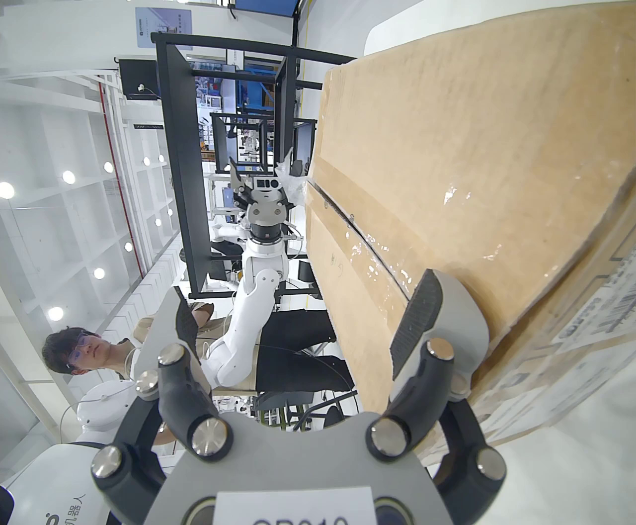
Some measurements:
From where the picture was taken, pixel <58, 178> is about 350 cm away.
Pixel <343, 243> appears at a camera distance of 21 cm.
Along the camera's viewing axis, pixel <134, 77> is 276 cm out.
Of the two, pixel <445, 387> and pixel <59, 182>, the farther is pixel <59, 182>.
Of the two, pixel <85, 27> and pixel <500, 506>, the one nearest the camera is pixel <500, 506>.
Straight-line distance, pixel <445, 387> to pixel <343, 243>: 15 cm.
